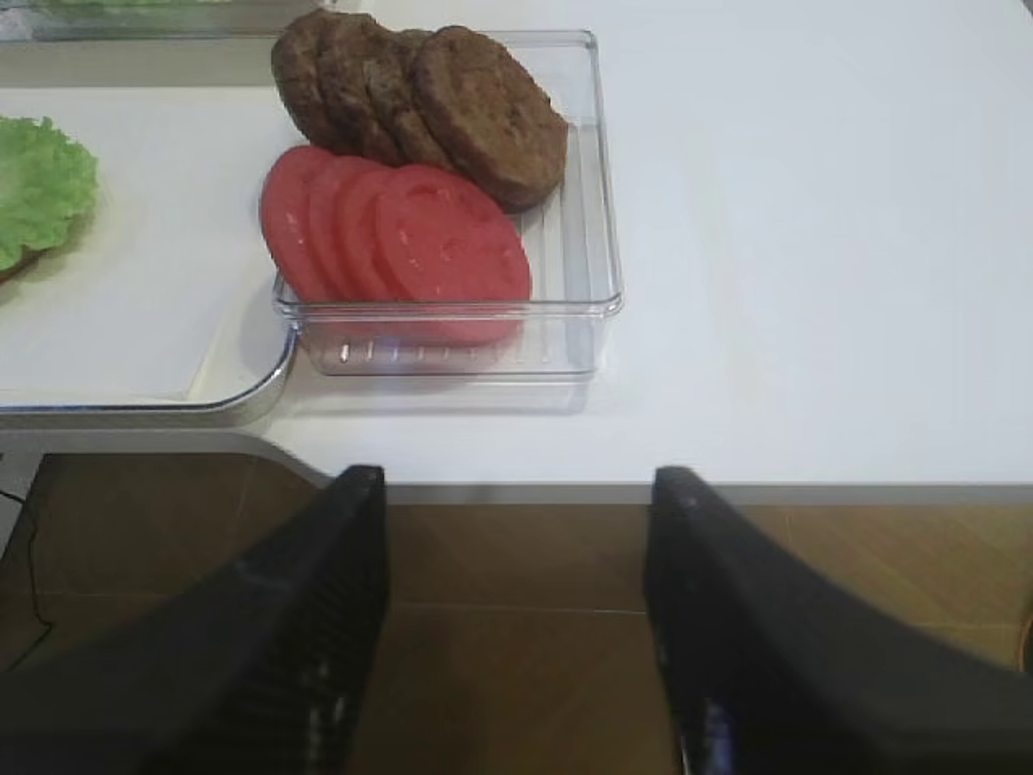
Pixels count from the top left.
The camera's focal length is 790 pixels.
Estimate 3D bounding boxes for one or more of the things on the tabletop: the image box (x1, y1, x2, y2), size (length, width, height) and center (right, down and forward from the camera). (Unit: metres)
- clear plastic container: [274, 31, 623, 379]; [0.198, 0.129, 0.049]; [-0.017, -0.090, 0.367] m

